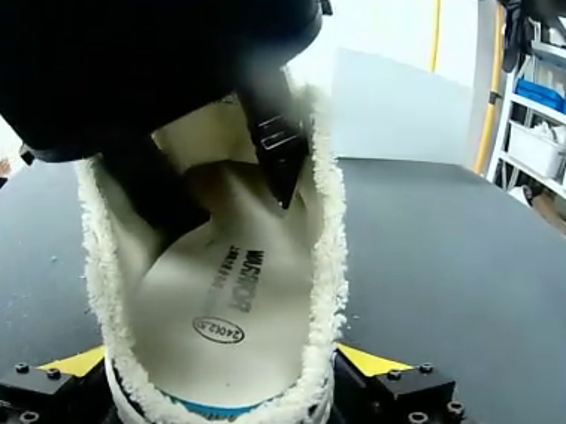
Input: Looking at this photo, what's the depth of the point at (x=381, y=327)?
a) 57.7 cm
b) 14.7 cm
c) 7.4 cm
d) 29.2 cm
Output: b
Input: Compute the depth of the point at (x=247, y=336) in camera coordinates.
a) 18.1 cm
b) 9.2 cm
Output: b
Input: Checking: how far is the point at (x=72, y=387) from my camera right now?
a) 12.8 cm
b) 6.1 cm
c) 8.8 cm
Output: b
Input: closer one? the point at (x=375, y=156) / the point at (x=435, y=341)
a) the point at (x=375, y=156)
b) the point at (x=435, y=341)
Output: b
